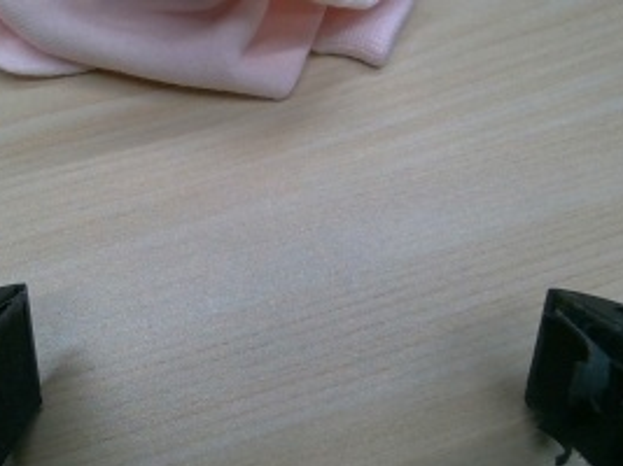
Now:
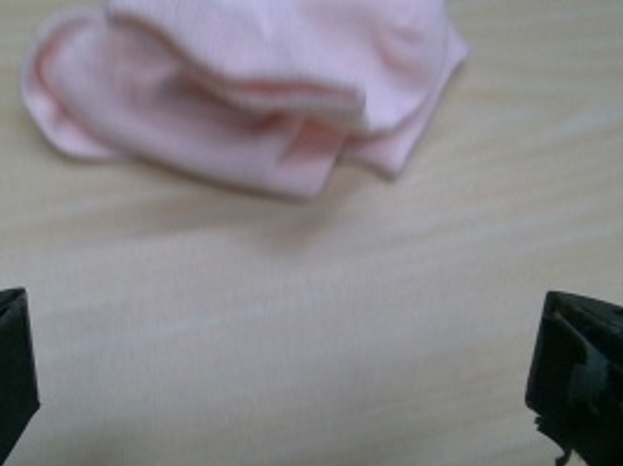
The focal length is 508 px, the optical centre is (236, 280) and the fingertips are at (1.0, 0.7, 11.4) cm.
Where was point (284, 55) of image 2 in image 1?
out of view
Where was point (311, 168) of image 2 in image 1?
[282, 62]
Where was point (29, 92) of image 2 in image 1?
out of view
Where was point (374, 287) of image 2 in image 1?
[362, 185]
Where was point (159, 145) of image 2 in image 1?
[112, 53]
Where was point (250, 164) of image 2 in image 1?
[212, 61]
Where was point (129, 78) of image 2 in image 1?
out of view
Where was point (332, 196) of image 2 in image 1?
[309, 91]
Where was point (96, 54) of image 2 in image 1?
out of view
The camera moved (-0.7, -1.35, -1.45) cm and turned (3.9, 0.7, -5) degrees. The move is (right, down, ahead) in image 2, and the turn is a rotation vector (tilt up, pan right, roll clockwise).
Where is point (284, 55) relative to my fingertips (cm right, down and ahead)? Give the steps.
In image 1: out of view, so can't triangulate
Depth ~ 12.8 cm
Right of the camera = (x - centre x) * depth / focal length = (284 - 236) * 12.8 / 508 = 1.2 cm
Down from the camera = (y - centre y) * depth / focal length = (55 - 280) * 12.8 / 508 = -5.7 cm
From the fingertips = (right, down, depth) - fingertips = (1.2, -5.7, 12.8) - (1.0, 0.7, 11.4) = (0.2, -6.4, 1.4) cm
If I closed now, would that point be between the fingertips? no
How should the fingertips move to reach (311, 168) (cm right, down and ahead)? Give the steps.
In image 1: (282, 62)
Lens distortion: small
Without the rotation = (282, 62) rotated by (-3.9, -0.7, 5) degrees = (291, 106)
Parallax in y = 106 - 168 = -62 px
Pixels from centre = 106 - 280 = -174 px
Depth = (focal length * move down - pixels from centre * move ahead) / parallax = (508 * (-1.35) - (-174) * (-1.45)) / (-62) = (-685.8 - 252.3) / (-62) = -938.1 / (-62) = 15.1 cm
Right of the camera = (x - centre x) * depth / focal length = (311 - 236) * 15.1 / 508 = 2.2 cm
Down from the camera = (y - centre y) * depth / focal length = (168 - 280) * 15.1 / 508 = -3.3 cm
From the fingertips = (right, down, depth) - fingertips = (2.2, -3.3, 15.1) - (1.0, 0.7, 11.4) = (1.2, -4.0, 3.7) cm
If I closed now, would that point be between the fingertips? no
